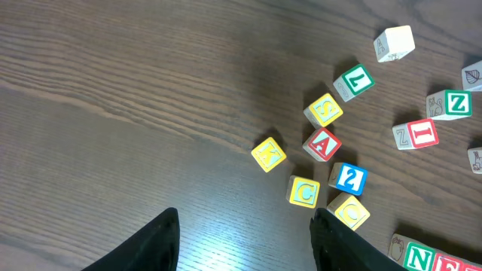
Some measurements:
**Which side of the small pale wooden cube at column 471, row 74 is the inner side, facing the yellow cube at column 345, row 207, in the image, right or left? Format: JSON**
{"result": "left"}

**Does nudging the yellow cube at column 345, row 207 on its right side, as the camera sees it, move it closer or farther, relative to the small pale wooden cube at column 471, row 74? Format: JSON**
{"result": "farther"}

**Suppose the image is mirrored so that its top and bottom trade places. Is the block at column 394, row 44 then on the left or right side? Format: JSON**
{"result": "right"}

